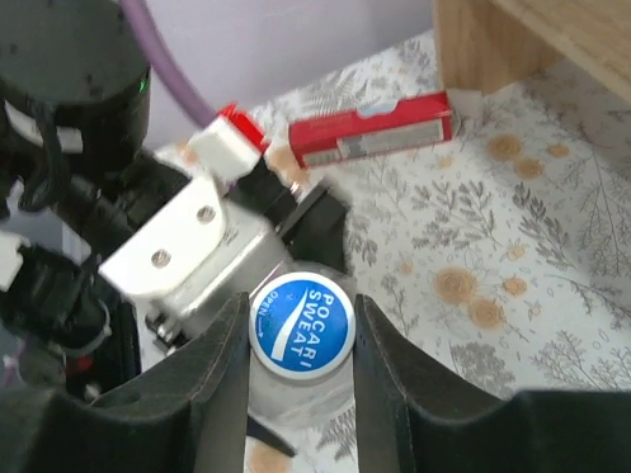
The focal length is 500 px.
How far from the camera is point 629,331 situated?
0.42 metres

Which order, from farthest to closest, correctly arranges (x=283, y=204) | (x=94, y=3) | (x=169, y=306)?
(x=94, y=3)
(x=283, y=204)
(x=169, y=306)

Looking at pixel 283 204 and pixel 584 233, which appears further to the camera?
pixel 584 233

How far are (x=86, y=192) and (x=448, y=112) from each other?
1.384 feet

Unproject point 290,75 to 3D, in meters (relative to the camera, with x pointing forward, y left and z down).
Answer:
(0.760, 0.039, -0.245)

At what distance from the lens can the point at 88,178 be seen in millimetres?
222

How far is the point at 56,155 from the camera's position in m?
0.20

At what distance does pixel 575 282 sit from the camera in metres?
0.46

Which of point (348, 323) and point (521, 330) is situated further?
point (521, 330)

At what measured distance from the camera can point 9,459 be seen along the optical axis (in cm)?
3.1

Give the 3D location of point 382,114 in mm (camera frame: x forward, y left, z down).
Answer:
(571, -77, -139)

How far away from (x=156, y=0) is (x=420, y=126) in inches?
14.33

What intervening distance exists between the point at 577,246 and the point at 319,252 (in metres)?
0.35

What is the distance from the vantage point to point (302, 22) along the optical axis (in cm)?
70.3

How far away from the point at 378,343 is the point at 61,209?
0.638 ft

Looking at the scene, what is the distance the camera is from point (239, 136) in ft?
0.51

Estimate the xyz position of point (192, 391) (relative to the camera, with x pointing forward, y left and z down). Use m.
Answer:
(0.075, 0.019, 0.024)

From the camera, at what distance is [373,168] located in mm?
595

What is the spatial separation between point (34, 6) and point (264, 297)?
0.15 m

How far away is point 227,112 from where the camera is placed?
0.515ft

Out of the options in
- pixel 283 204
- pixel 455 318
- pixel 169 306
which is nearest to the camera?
pixel 169 306

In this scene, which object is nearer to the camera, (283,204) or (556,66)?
(283,204)

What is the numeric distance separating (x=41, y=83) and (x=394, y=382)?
16.2cm
